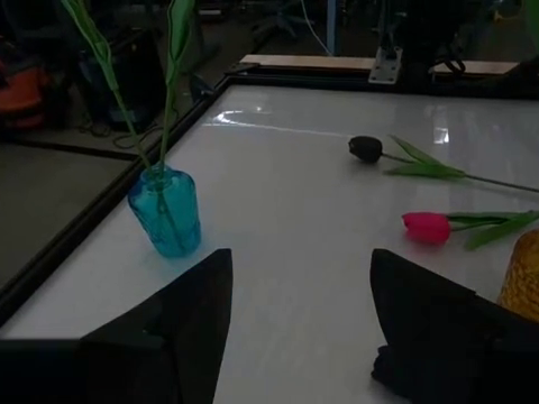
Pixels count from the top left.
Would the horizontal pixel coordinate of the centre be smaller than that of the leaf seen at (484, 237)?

yes

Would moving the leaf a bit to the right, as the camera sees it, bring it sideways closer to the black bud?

no

